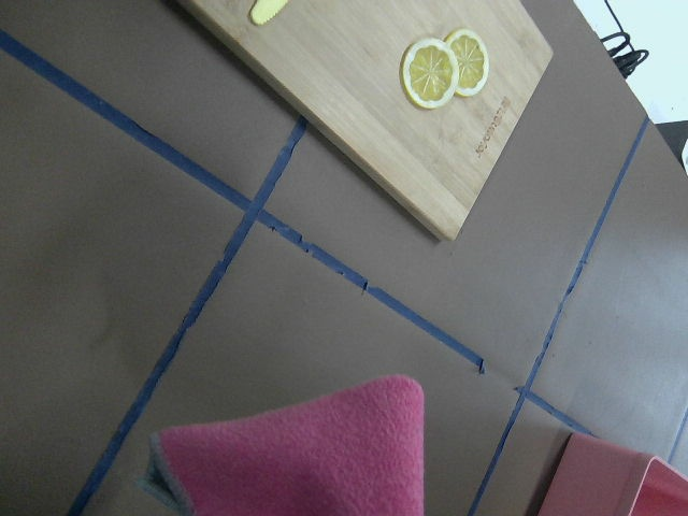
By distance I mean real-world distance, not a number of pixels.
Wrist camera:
Prompt: What's the length of the vector from the spot at pixel (449, 88) to the spot at pixel (19, 119)?
Response: The distance is about 338 mm.

Prompt: How much more distant from the viewpoint is the spot at pixel (462, 373) than the spot at pixel (307, 77)?
Response: The gap is 140 mm.

Prompt: Which of the spot at pixel (362, 151) and the spot at pixel (37, 478) is at the front, depth-wise?
Response: The spot at pixel (37, 478) sits closer.

Prompt: Looking at this photo, what's the depth of the spot at pixel (449, 88)?
Response: Depth: 455 mm.

Prompt: From where the camera stands, is the spot at pixel (401, 421) or the spot at pixel (19, 119) closer?
Response: Should be the spot at pixel (401, 421).

Prompt: What's the length of the vector from the spot at pixel (362, 151) to the spot at pixel (401, 421)?
Response: Estimated: 251 mm.

